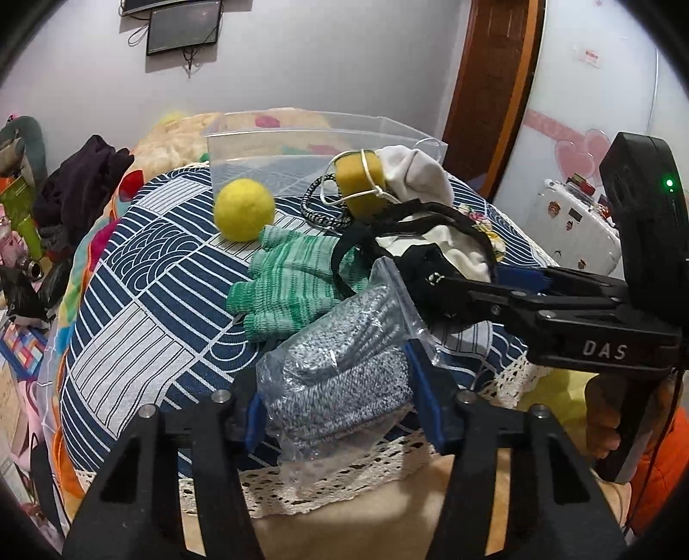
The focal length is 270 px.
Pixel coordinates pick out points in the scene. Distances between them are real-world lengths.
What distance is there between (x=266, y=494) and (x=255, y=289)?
106 millimetres

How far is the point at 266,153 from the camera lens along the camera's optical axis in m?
0.212

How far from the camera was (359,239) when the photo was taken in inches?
5.31

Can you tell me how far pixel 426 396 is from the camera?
0.263 feet

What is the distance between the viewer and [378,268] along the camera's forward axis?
0.127m

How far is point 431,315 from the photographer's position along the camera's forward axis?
0.487 ft

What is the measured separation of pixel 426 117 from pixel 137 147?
216.1cm

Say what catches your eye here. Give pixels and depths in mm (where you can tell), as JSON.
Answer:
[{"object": "yellow ball", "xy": [245, 209], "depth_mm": 174}, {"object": "clear plastic bin", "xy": [302, 160]}, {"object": "bagged grey knit", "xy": [345, 371], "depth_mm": 96}]

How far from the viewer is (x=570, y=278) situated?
5.12 inches

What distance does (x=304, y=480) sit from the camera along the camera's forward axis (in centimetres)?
9.0

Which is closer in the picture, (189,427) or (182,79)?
(189,427)

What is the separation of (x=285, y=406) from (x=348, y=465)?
0.044 metres

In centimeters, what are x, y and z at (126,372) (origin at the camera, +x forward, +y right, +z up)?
(10.1, -12.0, -5.2)

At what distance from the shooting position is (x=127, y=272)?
15.1 centimetres

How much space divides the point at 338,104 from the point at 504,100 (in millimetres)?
1237

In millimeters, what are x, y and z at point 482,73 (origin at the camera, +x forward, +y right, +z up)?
(1406, 1081, 1615)

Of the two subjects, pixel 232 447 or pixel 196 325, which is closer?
pixel 232 447

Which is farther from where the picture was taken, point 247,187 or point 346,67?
point 346,67
